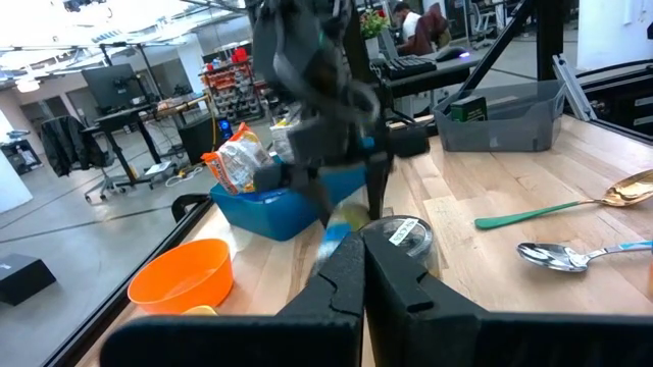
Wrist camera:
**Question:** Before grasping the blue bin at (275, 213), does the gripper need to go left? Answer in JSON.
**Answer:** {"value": true}

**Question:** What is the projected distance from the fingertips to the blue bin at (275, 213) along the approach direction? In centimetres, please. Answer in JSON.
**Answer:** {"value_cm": 32.3}

